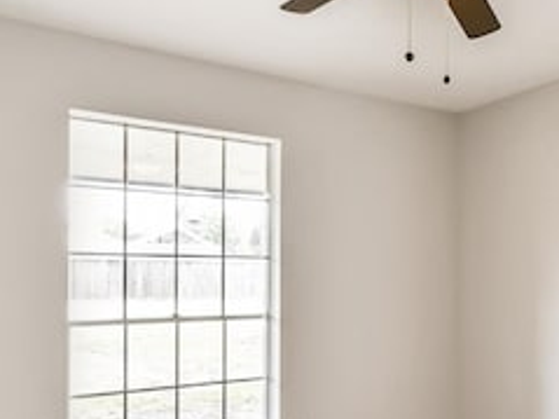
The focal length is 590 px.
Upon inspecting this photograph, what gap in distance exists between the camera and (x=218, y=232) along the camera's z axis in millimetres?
3600

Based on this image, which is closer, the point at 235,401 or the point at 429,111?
the point at 235,401

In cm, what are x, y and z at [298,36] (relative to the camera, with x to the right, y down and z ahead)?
(13, -86, 309)

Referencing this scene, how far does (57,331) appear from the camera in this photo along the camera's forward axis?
310cm

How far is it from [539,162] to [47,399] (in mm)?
3044

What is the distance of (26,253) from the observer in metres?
3.08

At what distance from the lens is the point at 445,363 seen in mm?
4054

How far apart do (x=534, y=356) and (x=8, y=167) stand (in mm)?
3083

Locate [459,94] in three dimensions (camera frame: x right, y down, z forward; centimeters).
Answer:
(122, -76, 385)

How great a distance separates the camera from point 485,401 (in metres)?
3.82

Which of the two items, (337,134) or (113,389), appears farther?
(337,134)

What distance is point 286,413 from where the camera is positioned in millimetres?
3534

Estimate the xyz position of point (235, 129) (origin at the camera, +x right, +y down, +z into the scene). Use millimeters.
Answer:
(-217, -445, 3579)

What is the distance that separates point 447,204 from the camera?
13.7 feet

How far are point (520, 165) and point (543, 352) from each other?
4.01 feet

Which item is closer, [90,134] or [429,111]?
[90,134]

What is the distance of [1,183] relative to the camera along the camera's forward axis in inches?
121

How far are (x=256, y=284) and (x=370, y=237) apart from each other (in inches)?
32.3

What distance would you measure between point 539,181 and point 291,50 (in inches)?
67.5

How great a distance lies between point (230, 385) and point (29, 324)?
1121mm

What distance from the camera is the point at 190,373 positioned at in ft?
11.3
